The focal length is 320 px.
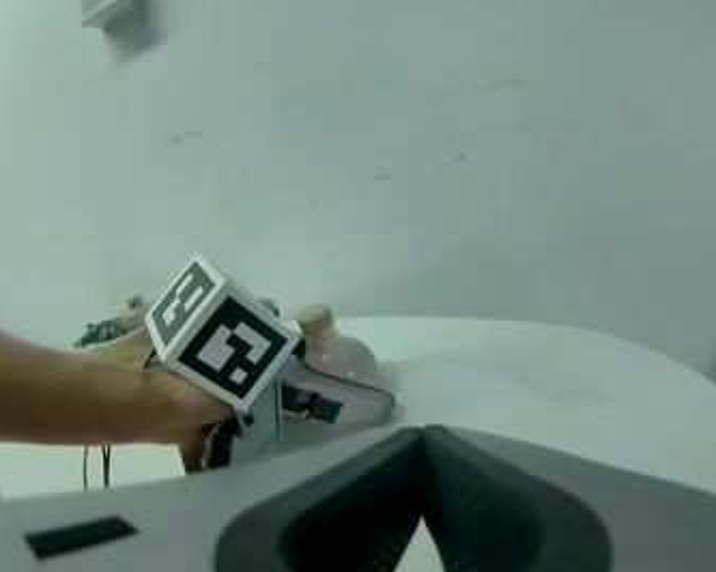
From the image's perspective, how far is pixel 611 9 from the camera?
27.6cm

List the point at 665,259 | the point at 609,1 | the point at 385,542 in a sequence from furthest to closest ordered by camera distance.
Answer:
the point at 665,259
the point at 609,1
the point at 385,542

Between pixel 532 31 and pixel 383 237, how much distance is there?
35.8 cm

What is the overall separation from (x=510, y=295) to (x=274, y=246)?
0.379 meters

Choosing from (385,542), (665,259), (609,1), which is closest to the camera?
(385,542)

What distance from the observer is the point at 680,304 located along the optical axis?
442 millimetres

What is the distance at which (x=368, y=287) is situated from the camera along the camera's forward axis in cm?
50.5

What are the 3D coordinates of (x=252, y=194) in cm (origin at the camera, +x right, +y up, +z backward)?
(-15.6, 13.2, -46.4)

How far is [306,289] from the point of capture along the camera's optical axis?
0.519 meters

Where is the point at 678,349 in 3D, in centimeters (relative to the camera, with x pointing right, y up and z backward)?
(66.8, -14.9, -48.5)

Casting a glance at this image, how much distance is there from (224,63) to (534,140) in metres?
0.445

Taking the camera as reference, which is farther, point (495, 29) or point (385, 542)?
point (495, 29)

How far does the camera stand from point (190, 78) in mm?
400

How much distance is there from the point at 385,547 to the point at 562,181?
0.482 meters

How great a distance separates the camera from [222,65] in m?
0.389

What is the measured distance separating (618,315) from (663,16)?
51.0cm

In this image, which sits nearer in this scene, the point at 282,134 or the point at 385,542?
the point at 385,542

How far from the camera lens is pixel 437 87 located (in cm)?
37.1

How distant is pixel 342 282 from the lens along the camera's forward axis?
507mm

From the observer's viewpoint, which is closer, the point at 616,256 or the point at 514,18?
the point at 514,18

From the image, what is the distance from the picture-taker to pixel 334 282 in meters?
0.509

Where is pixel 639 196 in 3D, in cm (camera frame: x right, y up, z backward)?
(43.5, 13.7, -38.0)

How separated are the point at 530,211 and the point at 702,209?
1.124 feet
